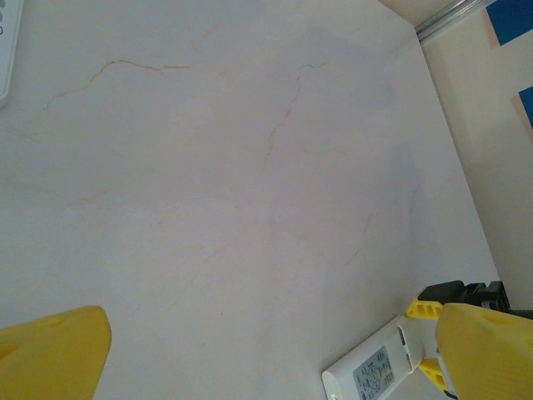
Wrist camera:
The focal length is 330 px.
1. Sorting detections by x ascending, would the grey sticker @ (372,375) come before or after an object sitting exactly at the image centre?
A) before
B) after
B
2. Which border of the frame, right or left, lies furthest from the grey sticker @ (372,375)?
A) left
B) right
A
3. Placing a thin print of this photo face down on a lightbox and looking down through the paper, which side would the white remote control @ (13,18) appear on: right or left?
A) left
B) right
B
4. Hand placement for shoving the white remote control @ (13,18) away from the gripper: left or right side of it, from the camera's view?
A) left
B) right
B
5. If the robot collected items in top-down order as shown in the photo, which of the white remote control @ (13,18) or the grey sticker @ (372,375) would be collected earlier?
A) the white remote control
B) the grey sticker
A
